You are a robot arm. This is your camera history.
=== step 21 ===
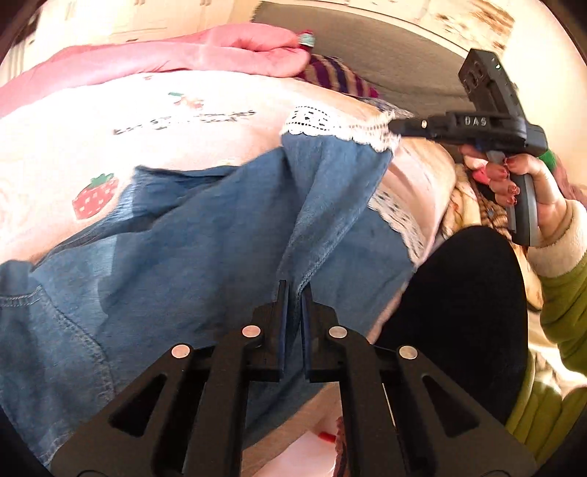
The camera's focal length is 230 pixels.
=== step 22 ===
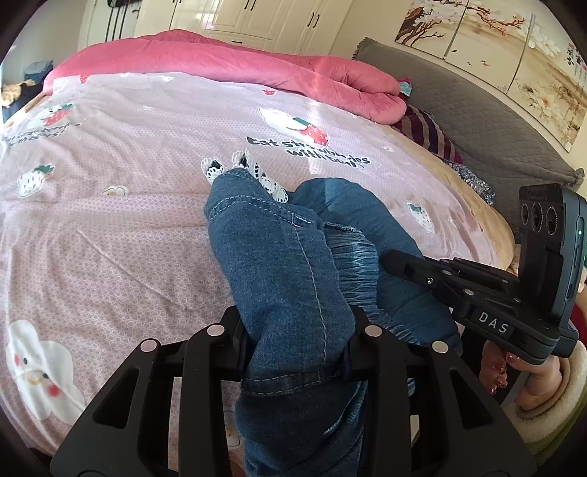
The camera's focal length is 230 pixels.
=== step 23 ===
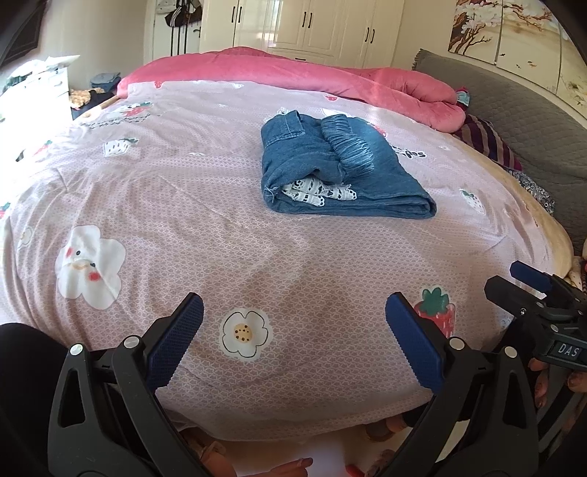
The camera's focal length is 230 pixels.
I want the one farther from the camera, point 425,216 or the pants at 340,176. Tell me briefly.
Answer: Point 425,216 is deeper.
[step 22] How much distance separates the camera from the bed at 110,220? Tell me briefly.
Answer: I'd say 16.2 cm.
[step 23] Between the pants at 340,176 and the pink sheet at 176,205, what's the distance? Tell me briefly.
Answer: They're about 15.6 cm apart.
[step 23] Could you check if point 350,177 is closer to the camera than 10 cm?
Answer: No
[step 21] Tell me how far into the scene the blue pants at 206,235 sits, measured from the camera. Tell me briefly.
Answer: About 13.8 cm from the camera.
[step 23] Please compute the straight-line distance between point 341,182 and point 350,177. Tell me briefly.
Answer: roughly 1.9 cm
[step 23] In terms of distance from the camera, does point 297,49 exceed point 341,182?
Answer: Yes
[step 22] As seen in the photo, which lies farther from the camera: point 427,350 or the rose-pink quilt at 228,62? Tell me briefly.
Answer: I'd go with the rose-pink quilt at 228,62.
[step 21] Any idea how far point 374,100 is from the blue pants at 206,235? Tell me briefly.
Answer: I get 114.5 cm.
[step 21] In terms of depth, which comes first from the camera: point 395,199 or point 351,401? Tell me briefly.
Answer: Point 351,401 is in front.
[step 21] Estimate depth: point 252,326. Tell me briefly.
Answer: It's 7.5 cm away.
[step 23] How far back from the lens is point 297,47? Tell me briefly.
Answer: About 194.4 cm.
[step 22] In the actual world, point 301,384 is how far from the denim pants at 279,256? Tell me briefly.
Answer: About 5.0 cm apart.
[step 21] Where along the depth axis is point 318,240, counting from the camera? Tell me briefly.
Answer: Somewhere near 13.0 cm.
